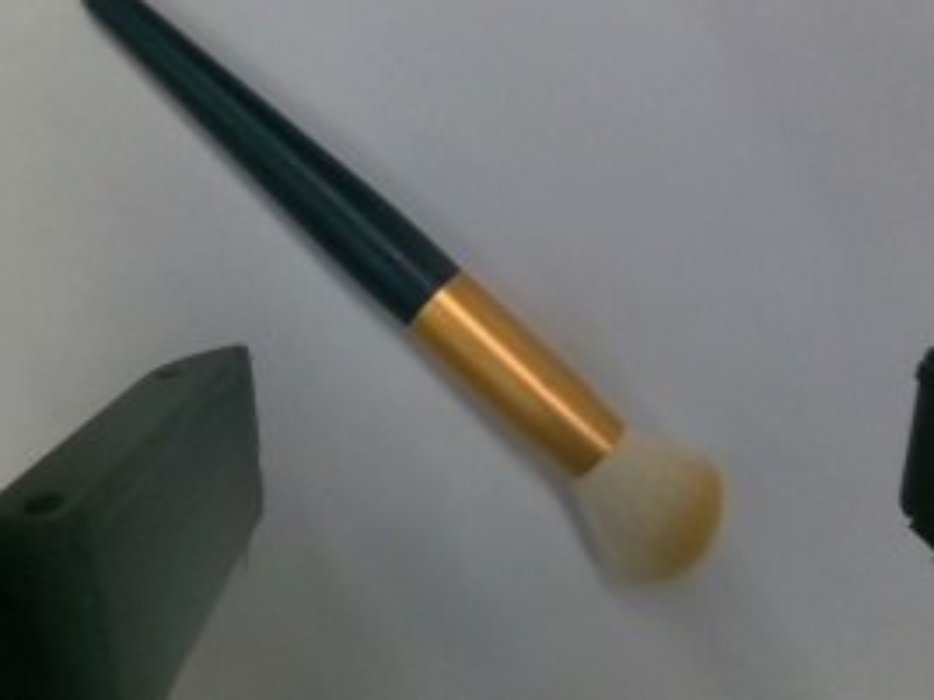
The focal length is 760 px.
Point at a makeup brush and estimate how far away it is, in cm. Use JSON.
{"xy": [645, 481], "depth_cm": 14.7}
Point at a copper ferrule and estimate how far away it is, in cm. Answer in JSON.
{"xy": [501, 358], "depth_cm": 15.2}
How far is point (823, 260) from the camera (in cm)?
18.0
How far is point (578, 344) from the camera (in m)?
0.171
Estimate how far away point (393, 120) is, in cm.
16.7
